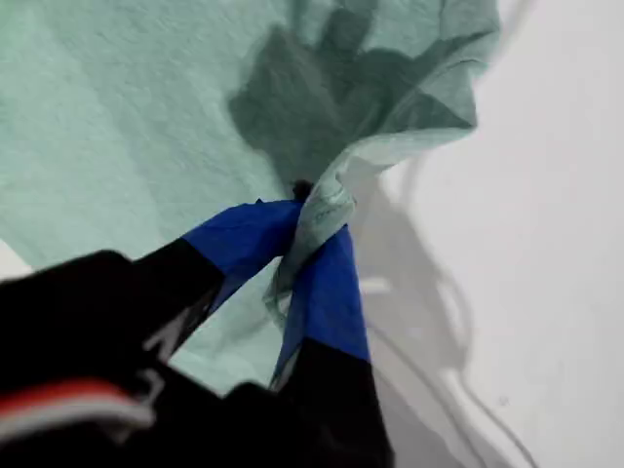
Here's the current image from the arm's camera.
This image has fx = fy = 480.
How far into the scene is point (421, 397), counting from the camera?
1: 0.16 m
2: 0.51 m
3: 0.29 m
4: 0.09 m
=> 3: 0.29 m
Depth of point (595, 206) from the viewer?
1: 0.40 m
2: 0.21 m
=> 2: 0.21 m
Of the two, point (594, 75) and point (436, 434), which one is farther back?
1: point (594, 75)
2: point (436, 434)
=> 2: point (436, 434)
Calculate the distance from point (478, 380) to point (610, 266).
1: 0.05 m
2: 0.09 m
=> 2: 0.09 m
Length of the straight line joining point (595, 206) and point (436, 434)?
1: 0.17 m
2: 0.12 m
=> 1: 0.17 m
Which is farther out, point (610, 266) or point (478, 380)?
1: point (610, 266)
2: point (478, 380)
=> 2: point (478, 380)
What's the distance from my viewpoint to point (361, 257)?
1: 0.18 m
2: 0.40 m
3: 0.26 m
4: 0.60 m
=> 3: 0.26 m
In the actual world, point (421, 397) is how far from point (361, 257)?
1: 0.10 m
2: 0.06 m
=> 1: 0.10 m
